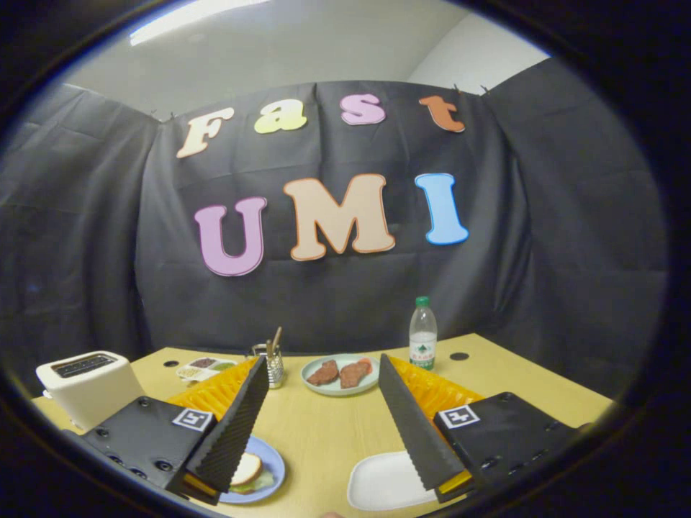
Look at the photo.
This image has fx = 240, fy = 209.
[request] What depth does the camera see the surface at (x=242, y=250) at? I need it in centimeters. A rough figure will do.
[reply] 82 cm
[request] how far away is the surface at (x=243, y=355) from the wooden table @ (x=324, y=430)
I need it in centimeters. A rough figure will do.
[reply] 53 cm
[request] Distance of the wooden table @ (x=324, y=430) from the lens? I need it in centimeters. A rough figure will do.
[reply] 32 cm
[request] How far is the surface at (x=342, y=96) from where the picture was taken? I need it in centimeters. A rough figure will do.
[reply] 88 cm
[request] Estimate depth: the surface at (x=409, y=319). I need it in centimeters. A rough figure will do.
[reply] 82 cm
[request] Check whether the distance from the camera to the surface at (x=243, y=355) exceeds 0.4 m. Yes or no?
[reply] yes
